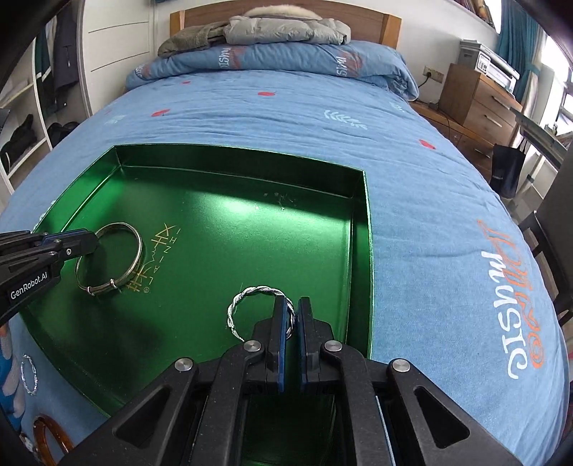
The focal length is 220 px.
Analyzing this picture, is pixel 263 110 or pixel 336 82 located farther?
pixel 336 82

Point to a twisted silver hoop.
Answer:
(29, 373)

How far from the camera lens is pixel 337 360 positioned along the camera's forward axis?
6.7cm

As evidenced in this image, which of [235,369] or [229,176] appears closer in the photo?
[235,369]

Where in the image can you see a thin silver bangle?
(138, 251)

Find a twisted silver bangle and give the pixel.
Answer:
(246,293)

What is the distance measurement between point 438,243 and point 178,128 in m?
0.397

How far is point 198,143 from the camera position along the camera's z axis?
26.1 centimetres

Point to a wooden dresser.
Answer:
(480, 97)

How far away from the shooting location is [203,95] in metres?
0.432

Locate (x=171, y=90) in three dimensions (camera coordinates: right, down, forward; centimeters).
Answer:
(-40.4, -51.8, 52.3)

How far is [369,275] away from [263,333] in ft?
0.210

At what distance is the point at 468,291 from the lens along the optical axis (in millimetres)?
146

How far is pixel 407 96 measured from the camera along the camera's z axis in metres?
0.818

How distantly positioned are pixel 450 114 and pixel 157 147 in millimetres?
1696

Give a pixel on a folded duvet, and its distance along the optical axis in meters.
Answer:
(272, 57), 0.730 meters

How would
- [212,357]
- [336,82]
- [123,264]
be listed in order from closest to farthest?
[212,357] → [123,264] → [336,82]

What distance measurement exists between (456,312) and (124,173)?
1.225 ft

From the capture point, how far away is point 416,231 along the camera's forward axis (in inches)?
7.36

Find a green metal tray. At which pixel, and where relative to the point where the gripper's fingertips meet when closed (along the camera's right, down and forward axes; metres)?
[362, 222], offset (0.049, -0.052, 0.023)

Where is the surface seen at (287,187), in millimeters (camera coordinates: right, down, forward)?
(-5, -53, 201)

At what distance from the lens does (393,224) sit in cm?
18.8

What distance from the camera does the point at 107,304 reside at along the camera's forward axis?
0.366 feet
